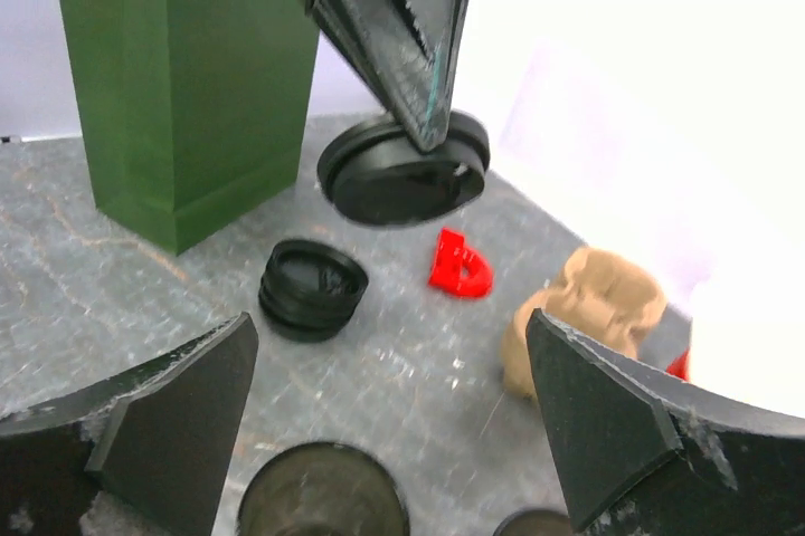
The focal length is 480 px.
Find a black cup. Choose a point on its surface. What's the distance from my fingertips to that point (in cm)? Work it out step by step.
Where the fingertips would meet: pixel (390, 324), depth ≈ 15.0 cm
Black cup: pixel (323, 491), depth ≈ 25.4 cm
Forward = object depth − fingertip depth = 25.4 − 15.0 = 10.4 cm
Right of the fingertips ≈ -3.6 cm
Down from the fingertips ≈ 10.1 cm
Straight-line distance = √(forward² + right² + down²) = √(10.4² + (-3.6)² + 10.1²) = 14.9 cm
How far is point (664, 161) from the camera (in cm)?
64.0
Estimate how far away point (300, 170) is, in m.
0.670
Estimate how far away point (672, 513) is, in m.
0.072
